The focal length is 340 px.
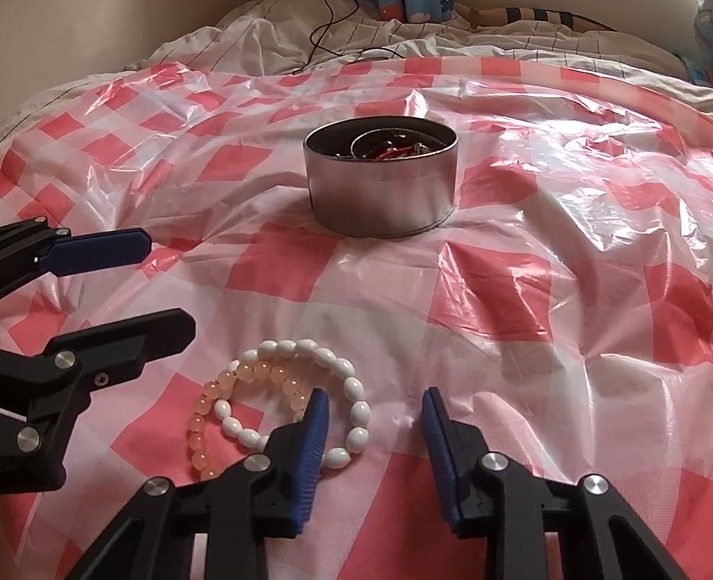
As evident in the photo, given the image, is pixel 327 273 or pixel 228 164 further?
pixel 228 164

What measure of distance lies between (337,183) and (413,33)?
682 millimetres

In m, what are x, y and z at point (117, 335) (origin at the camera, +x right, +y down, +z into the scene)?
(-0.075, 0.012, 0.086)

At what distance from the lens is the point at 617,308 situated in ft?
0.404

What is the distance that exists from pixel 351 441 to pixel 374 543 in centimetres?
4.0

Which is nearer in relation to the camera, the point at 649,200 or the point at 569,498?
the point at 569,498

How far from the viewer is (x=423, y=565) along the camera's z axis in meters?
0.072

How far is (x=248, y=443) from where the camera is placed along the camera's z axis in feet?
0.404

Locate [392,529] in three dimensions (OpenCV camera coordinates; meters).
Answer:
(0.010, 0.074, 0.086)

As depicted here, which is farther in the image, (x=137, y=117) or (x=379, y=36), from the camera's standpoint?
(x=379, y=36)

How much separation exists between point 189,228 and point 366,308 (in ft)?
0.594

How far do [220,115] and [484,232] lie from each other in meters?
0.377

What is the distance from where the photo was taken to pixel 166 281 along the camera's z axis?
0.201 meters

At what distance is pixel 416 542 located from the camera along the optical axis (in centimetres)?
7.9

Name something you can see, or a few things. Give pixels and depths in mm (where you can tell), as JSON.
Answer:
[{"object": "checked sheet", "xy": [567, 289], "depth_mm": 140}, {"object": "white bracelet", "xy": [355, 421]}, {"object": "peach bracelet", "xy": [209, 405]}]

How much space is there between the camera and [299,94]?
1.493 feet

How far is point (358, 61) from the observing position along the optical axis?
0.530 metres

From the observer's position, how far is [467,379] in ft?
0.402
